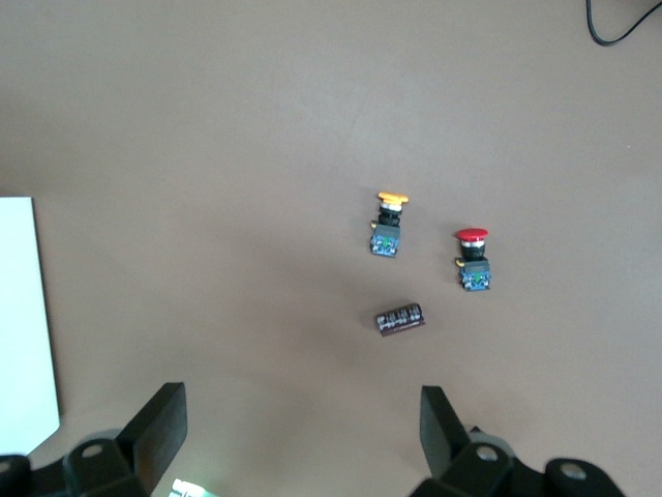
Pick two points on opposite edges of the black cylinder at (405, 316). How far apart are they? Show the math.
Actual size ≈ 6.1 cm
Edges: (378, 326), (421, 312)
Apparent size = √((421 - 378)² + (326 - 312)²) = 45 px
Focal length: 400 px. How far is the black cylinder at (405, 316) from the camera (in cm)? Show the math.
Depth = focal length · actual size / apparent size = 400 · 6.1 / 45 = 54.2 cm
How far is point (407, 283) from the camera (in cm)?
54.9
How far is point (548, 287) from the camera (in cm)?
53.9
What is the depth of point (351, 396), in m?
0.581
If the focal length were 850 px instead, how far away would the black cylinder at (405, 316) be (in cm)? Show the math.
Depth = focal length · actual size / apparent size = 850 · 6.1 / 45 = 115.2 cm
